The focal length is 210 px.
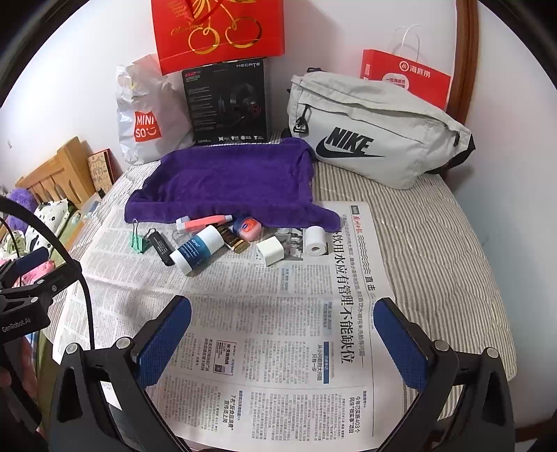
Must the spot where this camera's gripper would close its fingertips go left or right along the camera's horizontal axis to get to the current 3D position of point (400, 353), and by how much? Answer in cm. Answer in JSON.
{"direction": "right", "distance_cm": 5.0}

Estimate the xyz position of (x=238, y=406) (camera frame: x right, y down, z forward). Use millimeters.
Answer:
(-46, 178, 168)

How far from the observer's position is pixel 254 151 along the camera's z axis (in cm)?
45.0

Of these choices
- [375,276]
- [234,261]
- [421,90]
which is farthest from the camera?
[421,90]

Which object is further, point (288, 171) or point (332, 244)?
point (288, 171)

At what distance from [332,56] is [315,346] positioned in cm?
63.4

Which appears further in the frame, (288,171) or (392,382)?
(288,171)

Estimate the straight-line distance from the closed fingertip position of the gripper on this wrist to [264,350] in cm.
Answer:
12.2

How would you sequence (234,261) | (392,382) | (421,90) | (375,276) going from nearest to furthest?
(392,382) → (375,276) → (234,261) → (421,90)

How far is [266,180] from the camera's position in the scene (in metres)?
0.408

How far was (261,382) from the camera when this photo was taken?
0.611 feet

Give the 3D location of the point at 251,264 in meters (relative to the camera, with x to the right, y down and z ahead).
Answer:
(-0.044, 0.038, 0.289)

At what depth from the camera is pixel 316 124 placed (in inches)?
15.56

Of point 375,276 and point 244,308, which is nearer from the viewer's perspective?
point 244,308

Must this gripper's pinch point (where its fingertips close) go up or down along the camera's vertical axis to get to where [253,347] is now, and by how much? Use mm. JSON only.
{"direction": "down", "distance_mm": 86}

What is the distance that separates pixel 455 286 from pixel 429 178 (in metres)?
0.308

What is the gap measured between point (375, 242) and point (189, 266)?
26.8 cm

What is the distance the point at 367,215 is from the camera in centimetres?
33.4

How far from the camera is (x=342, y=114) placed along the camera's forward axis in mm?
367

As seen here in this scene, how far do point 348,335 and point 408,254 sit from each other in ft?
0.537

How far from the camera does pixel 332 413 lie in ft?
0.528

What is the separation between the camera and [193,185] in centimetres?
40.6

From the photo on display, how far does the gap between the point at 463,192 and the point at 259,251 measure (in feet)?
2.107

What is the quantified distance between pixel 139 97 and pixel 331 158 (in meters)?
0.468

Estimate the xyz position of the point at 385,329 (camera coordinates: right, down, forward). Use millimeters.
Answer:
(51, 46, 91)

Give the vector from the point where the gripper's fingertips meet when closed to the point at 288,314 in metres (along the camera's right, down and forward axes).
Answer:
(0.005, 0.053, 0.104)

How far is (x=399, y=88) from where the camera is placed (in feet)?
1.023
